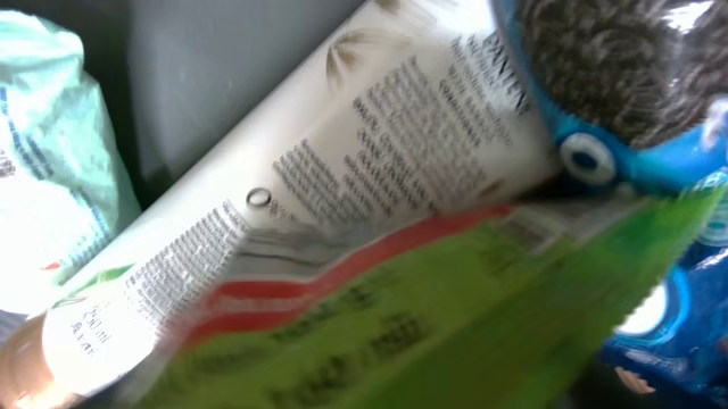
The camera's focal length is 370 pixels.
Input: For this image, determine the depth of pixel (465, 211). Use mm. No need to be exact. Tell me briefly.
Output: Close to 87 mm.
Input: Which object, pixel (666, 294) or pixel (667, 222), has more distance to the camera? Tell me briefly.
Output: The more distant is pixel (666, 294).
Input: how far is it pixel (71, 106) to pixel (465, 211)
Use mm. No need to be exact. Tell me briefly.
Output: ~111 mm
